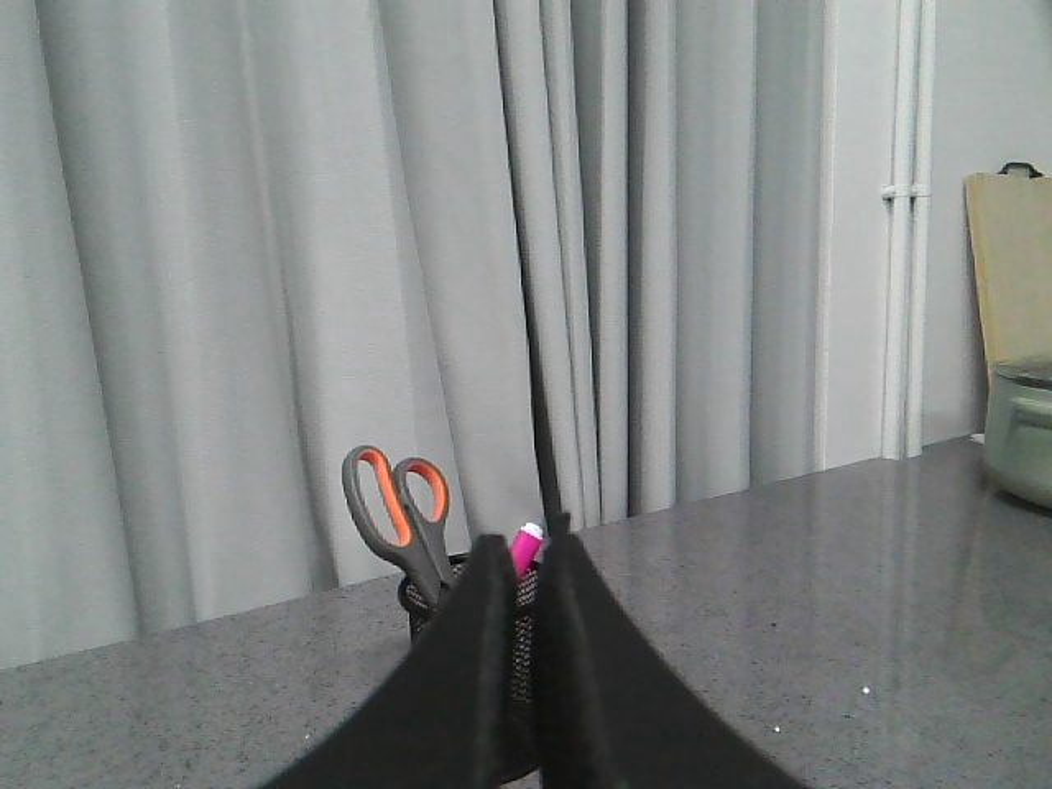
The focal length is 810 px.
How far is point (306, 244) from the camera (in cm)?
65.7
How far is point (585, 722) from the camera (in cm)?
7.1
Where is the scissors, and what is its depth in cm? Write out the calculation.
Location: (418, 549)
Endpoints: (358, 528), (443, 523)
Span in the image = √((443 − 358)² + (528 − 523)²) = 85 px
True span ≈ 5.0 cm
Depth = focal length × true span / span in the image = 810 × 5.0 / 85 = 47.6 cm
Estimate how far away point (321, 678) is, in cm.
54.9
